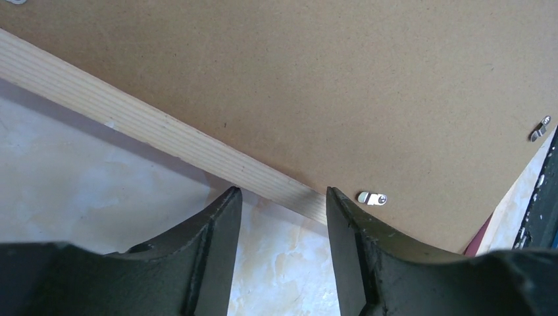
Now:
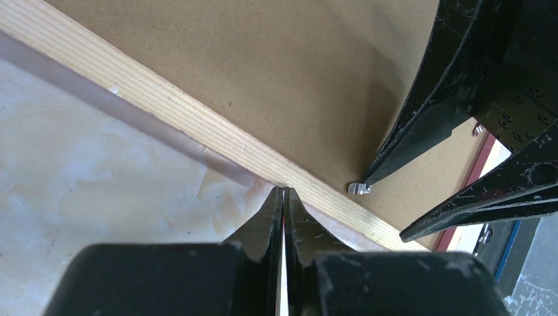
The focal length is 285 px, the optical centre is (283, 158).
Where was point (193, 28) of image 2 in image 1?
[184, 54]
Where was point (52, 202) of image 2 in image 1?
[66, 229]
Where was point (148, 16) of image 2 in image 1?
[139, 48]
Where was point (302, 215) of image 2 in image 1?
on the gripper
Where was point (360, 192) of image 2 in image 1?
[371, 203]
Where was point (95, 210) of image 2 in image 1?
[104, 235]
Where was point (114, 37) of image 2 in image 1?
[109, 73]
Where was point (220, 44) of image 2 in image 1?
[212, 67]
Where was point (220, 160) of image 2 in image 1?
[222, 180]
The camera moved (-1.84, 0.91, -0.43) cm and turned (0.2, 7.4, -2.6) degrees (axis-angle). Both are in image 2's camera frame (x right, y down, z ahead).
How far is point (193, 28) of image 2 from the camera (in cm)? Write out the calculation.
In image 1: (184, 54)
Lens distortion: small
With the camera's turn undone = (184, 54) rotated by (-0.2, -7.4, 2.6) degrees = (146, 44)
Shift in x = 146 - 193 = -47 px
Pixels from centre = 146 - 283 = -137 px
Depth = (focal length · move right - pixels from centre · move ahead) / shift = (285 · (-1.84) - (-137) · (-0.43)) / (-47) = (-524.4 - 58.91) / (-47) = -583.31 / (-47) = 12.4 cm
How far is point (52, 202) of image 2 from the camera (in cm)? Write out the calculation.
In image 1: (66, 229)
Lens distortion: small
With the camera's turn undone = (66, 229) rotated by (-0.2, -7.4, 2.6) degrees = (-3, 227)
Shift in x = -3 - 52 = -55 px
Pixels from centre = -3 - 283 = -286 px
Depth = (focal length · move right - pixels from centre · move ahead) / shift = (285 · (-1.84) - (-286) · (-0.43)) / (-55) = (-524.4 - 122.98) / (-55) = -647.38 / (-55) = 11.8 cm
